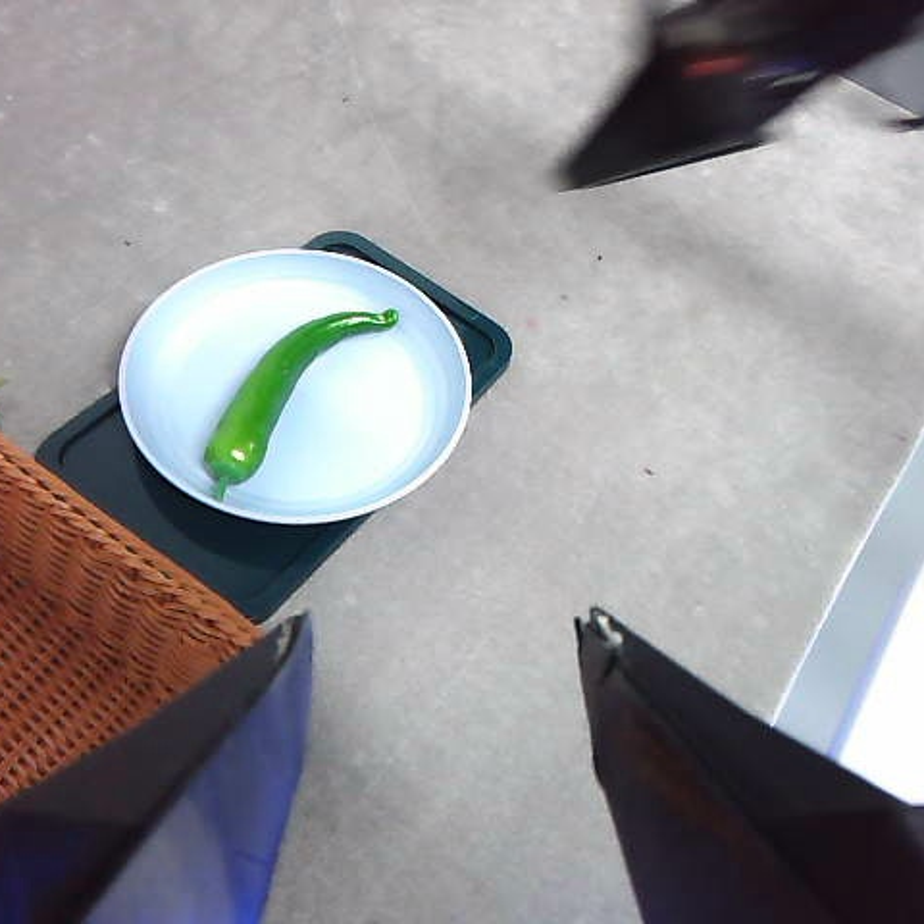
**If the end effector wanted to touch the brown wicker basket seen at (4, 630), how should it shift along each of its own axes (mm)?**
left by 215 millimeters, down by 153 millimeters and forward by 263 millimeters

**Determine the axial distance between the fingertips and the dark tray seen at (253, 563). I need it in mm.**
315 millimeters

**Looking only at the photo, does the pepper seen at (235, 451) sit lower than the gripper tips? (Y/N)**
N

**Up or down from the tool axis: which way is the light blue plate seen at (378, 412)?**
down

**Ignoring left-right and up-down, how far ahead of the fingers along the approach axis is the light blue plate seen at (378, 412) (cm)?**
40.5 centimeters

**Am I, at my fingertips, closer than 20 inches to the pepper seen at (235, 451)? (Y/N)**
Y

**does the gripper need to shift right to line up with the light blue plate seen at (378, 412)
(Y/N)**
N

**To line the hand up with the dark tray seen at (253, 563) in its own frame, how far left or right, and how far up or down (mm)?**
left by 106 millimeters and down by 143 millimeters

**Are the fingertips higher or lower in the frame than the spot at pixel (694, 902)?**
higher

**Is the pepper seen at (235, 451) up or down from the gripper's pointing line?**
down

